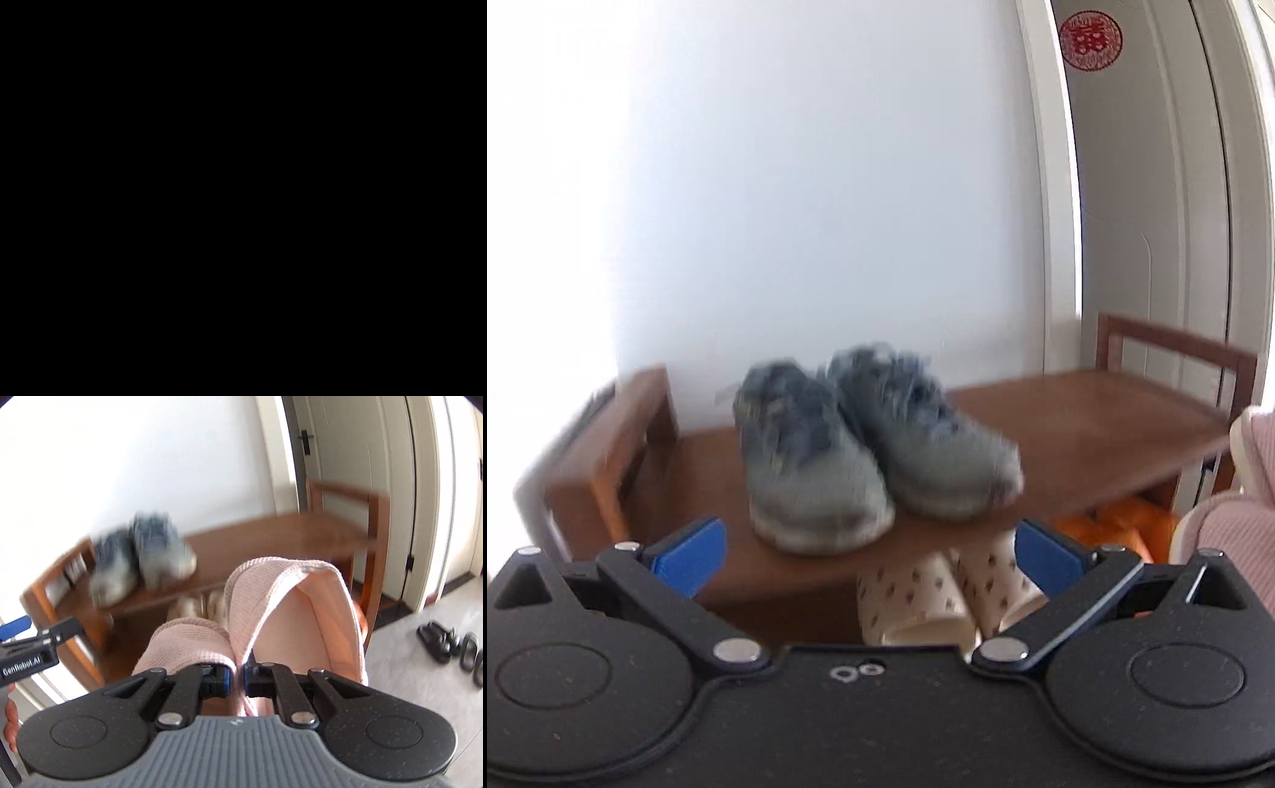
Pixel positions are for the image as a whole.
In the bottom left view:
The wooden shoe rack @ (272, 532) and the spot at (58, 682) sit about 59.3 cm from each other.
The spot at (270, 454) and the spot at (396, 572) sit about 102.3 cm from each other.
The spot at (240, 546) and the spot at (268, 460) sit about 29.9 cm from each other.
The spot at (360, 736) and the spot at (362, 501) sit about 42.3 cm from each other.
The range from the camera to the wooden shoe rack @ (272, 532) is 45.3 cm.
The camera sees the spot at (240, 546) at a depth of 42.1 cm.
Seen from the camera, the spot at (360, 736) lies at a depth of 4.4 cm.
